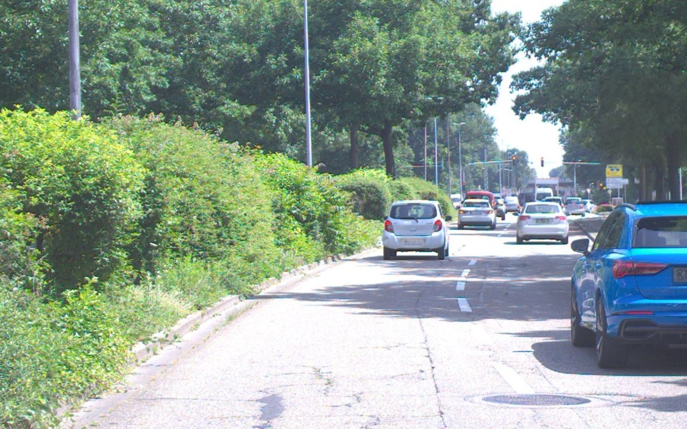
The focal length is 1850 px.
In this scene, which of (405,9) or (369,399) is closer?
(369,399)

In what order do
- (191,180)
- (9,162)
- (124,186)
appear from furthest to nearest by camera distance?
(191,180)
(124,186)
(9,162)

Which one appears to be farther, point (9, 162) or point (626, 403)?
point (9, 162)

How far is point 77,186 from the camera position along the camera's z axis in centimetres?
2003

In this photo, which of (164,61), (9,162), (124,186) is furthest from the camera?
(164,61)

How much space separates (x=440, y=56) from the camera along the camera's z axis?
247ft

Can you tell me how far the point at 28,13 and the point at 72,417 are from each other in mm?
41988

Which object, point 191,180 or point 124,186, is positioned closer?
point 124,186

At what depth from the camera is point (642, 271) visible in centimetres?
1635

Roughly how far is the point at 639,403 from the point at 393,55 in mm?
59750

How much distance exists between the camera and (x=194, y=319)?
2183 cm

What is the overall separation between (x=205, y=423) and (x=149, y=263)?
9.86m

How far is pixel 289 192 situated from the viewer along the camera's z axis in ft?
124

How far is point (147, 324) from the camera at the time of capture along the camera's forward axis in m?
18.7

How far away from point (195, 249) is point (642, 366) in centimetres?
1262

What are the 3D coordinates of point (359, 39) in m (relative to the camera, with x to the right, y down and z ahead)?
(0.62, -7.00, 74.46)

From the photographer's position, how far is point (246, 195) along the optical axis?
2964cm

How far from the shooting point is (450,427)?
12598 millimetres

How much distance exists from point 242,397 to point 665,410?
3270mm

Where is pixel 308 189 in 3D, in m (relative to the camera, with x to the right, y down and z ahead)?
(-0.84, -0.60, 44.32)

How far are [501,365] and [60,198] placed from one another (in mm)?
5507

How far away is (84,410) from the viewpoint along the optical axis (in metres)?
12.8

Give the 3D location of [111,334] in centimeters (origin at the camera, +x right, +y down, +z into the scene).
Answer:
(-196, 101, 1568)
